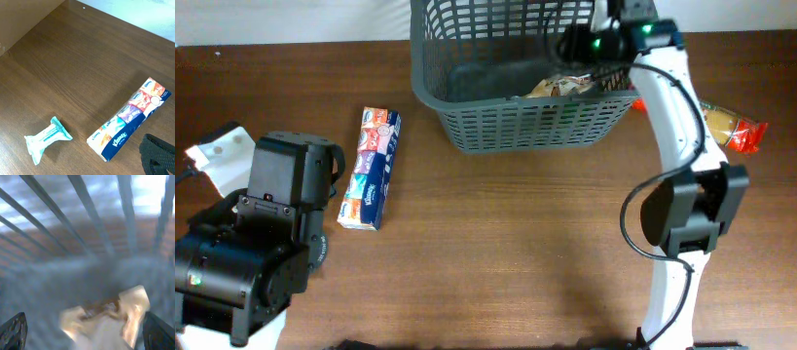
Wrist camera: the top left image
the teal wipes packet at pixel 48,138 ↔ pixel 40,130 distance - 2.8 inches
pixel 168,53 z-depth - 24.1 inches
the teal wipes packet at pixel 48,138 range from camera - 16.5 inches
farther of pixel 7,106 and pixel 96,141 - Pixel 7,106
farthest of pixel 40,130 and pixel 29,69 - Pixel 29,69
